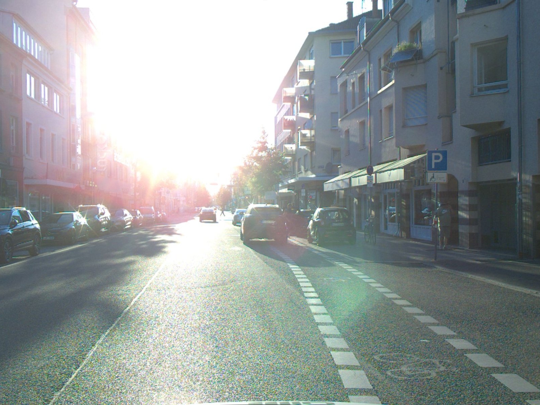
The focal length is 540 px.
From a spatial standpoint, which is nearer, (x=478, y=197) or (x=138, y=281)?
(x=138, y=281)

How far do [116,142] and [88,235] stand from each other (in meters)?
33.9

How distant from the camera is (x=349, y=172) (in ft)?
119

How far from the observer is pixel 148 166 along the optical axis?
160 feet

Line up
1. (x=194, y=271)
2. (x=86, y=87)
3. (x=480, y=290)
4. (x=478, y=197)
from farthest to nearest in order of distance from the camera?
(x=86, y=87) → (x=478, y=197) → (x=194, y=271) → (x=480, y=290)

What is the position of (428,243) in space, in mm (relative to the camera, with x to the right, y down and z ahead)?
(6573, 1601, 22659)

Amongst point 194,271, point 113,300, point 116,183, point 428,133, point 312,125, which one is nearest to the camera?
point 113,300

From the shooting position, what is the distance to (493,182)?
20.8 metres

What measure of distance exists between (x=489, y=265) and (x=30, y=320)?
11.4m

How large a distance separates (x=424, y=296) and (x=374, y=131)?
22.3 meters

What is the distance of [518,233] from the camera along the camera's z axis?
16.1 meters

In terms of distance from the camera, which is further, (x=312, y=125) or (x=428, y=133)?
(x=312, y=125)

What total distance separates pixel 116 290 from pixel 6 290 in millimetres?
2288

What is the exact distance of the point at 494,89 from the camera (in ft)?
65.7

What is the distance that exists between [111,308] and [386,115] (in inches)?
919

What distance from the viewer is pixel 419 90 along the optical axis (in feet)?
78.8

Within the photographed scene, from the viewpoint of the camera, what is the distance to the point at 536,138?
50.8ft

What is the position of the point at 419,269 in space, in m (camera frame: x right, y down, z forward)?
(3.89, 1.66, 14.24)

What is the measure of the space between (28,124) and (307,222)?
1746cm

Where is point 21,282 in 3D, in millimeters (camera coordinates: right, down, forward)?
(-5423, 1674, 11823)

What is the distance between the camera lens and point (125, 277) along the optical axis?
39.8ft

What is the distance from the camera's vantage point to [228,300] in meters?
9.17
